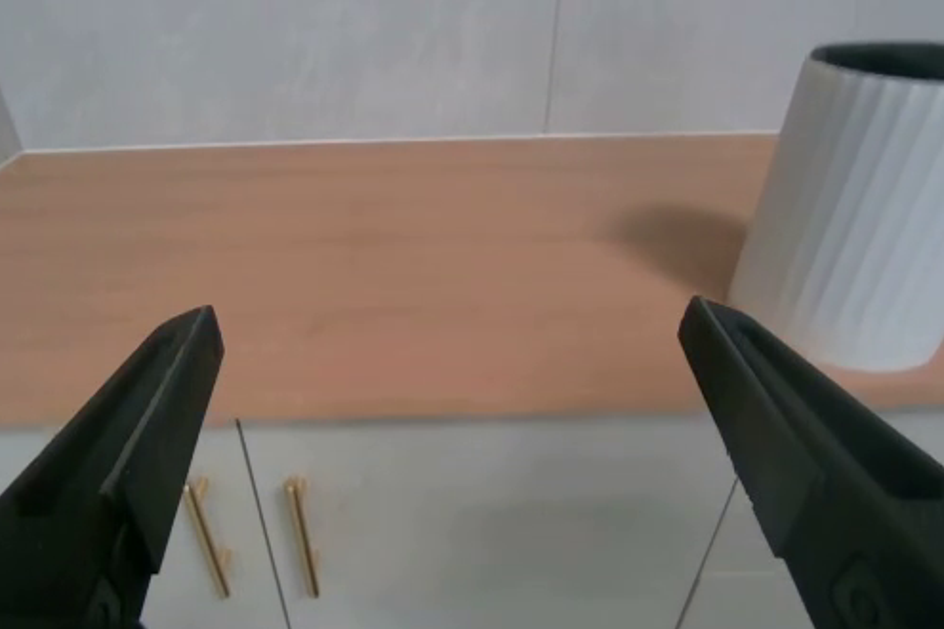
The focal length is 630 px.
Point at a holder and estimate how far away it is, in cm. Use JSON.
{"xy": [887, 201], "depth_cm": 38.4}
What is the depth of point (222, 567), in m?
0.555
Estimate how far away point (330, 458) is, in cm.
48.5
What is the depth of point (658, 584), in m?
0.612
